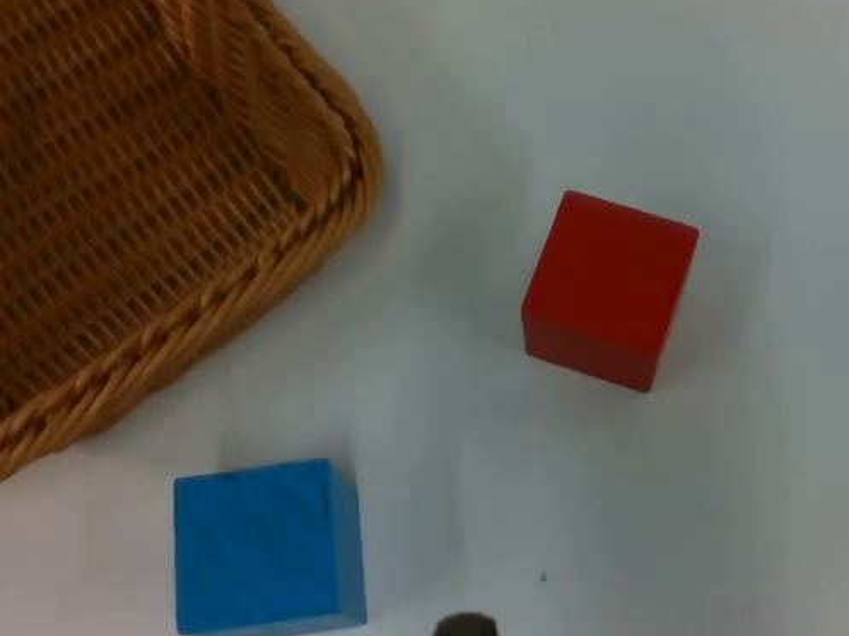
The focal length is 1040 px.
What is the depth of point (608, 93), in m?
0.431
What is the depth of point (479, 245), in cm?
41.2
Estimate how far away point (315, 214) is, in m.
0.342
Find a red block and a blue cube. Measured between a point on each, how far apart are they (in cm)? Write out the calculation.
Red block: at (612, 265), depth ≈ 35.5 cm
Blue cube: at (267, 537), depth ≈ 32.7 cm
Gap across the image ≈ 14.2 cm
Depth gap = 35.5 − 32.7 = 2.8 cm
Straight-line distance = √(gap across the image² + depth gap²) = √(14.2² + 2.8²) = 14.5 cm
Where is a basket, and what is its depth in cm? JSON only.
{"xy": [192, 161], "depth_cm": 40.9}
